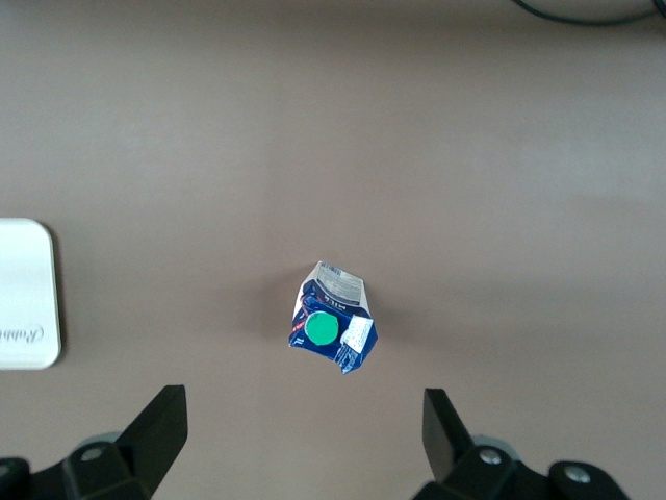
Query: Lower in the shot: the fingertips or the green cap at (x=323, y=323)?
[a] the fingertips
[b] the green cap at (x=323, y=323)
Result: [a]
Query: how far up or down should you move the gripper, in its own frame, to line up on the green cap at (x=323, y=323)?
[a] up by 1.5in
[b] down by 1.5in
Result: [b]
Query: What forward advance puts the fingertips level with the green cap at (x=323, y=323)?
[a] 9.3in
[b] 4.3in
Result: [a]
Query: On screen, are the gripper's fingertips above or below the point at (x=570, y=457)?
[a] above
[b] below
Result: [a]
